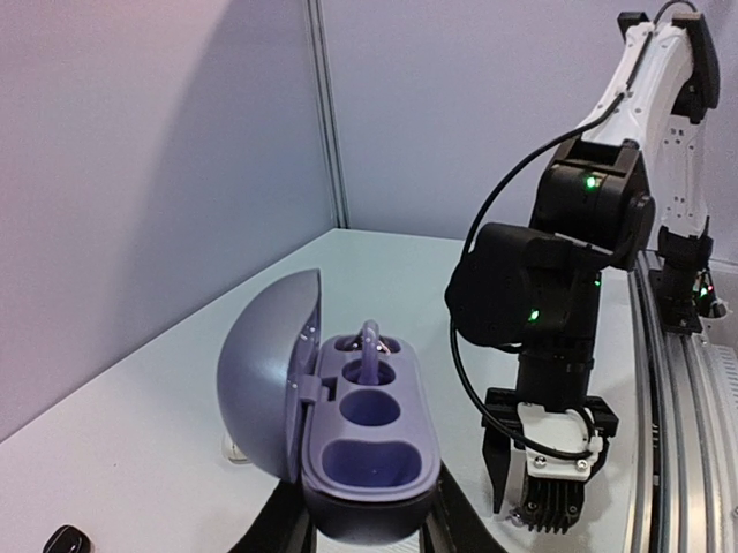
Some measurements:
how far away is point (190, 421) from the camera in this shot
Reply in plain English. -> Along the camera's viewing axis, point (190, 421) is 0.417 m out.
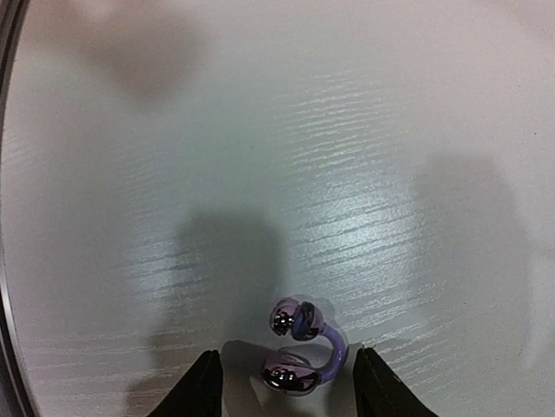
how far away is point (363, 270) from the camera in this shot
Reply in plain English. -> Along the camera's viewing axis, point (363, 270) is 0.101 m out.
